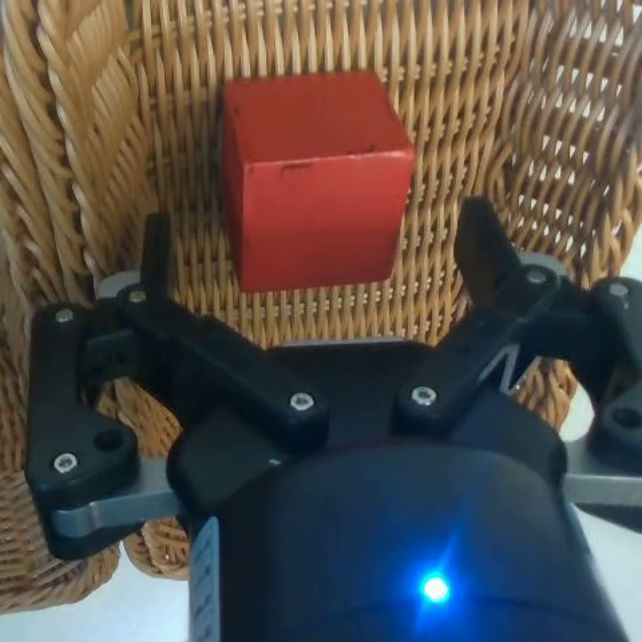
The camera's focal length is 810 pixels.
24 mm wide hole, the red cube located at column 318, row 154 pass or not
(Y/N)
Answer:
N.
which one closer to camera, the red cube located at column 318, row 154 or the basket located at column 515, row 94? Answer in a sentence.
Answer:
It's the red cube.
